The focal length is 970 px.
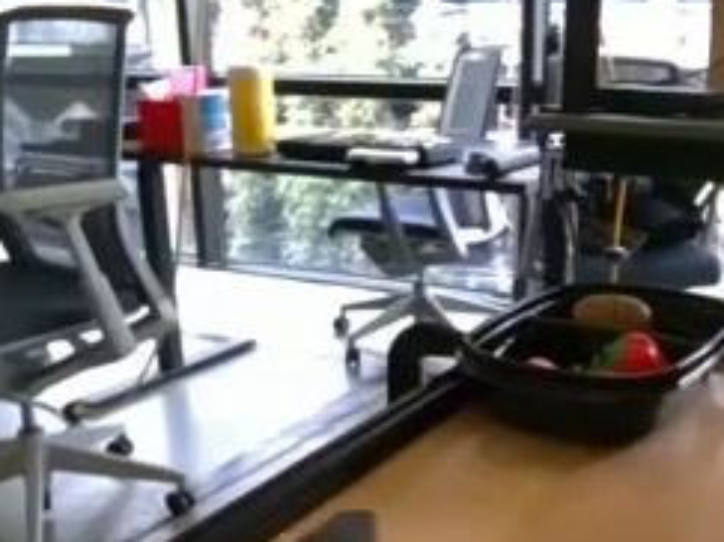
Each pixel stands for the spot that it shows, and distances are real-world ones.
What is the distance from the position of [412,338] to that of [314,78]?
304.7cm

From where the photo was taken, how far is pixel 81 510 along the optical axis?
225.3 centimetres

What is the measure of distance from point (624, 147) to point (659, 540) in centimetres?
71.1

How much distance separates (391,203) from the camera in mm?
2900

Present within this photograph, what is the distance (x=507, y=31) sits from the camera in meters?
3.295

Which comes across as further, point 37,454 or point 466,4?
point 466,4

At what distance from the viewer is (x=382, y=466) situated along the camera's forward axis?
21.78 inches

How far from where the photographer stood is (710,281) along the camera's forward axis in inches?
104.99

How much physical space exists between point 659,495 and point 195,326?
3.053m

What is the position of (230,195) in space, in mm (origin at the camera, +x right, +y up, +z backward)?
(-495, 285, -3905)

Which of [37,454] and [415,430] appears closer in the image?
[415,430]

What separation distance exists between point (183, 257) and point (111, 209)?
2.053m

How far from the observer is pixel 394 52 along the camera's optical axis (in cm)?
350.0

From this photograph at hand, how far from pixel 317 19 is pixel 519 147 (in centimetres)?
158.3

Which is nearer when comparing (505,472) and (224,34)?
(505,472)

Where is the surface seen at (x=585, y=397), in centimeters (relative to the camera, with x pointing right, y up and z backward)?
(13.2, -7.4, -55.5)

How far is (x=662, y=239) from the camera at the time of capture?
2690 millimetres

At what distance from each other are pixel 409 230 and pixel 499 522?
2.478 m

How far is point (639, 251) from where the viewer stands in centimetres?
261.3

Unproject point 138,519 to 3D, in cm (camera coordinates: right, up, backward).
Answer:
(-49.7, -56.0, -218.7)

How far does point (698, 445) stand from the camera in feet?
1.854

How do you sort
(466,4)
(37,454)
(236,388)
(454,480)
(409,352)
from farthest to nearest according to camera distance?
(466,4), (236,388), (37,454), (409,352), (454,480)

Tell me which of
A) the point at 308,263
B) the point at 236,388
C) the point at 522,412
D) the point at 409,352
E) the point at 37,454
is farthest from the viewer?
the point at 308,263
